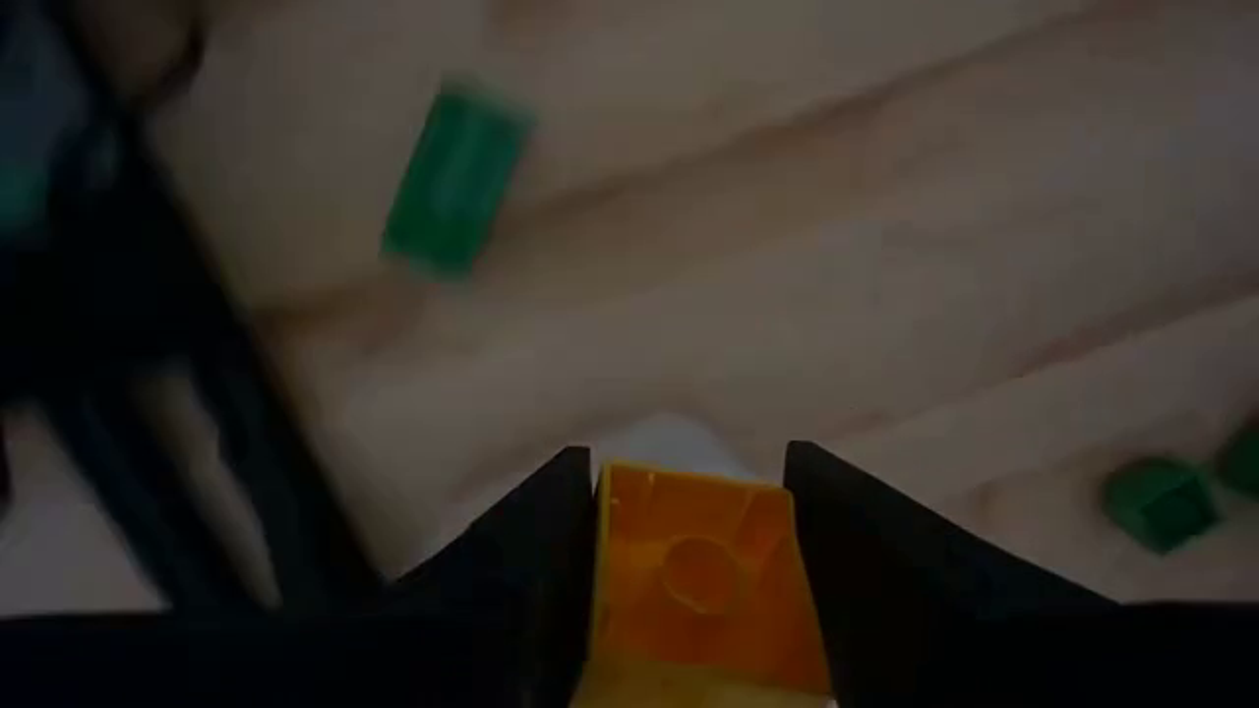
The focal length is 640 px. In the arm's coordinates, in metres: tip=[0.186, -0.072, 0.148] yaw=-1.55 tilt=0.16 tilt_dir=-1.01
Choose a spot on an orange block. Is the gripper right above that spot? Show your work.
Orange block: pixel (695, 581)
Going straight down, the gripper lands at: (692, 470)
Gap right in the picture ≈ -0.004 m
Gap up in the picture ≈ -0.006 m
Picture right, in the arm's axes = (cos(yaw), sin(yaw)) = (cos(-1.55), sin(-1.55)) = (0.021, -1.000)
Picture up, in the arm's axes = (-sin(yaw), cos(yaw)) = (1.000, 0.021)
Move = gap right × picture right + gap up × picture up = -0.004 × (0.021, -1.000) + (-0.006) × (1.000, 0.021) = (-0.006, 0.004) m
Target = tip + move = (0.186, -0.072) + (-0.006, 0.004) = (0.180, -0.068) m
Distance to move = √((-0.006)² + 0.004²) = 0.007 m
Lined up (within 0.02 m)? 0.007 < 0.02, so yes
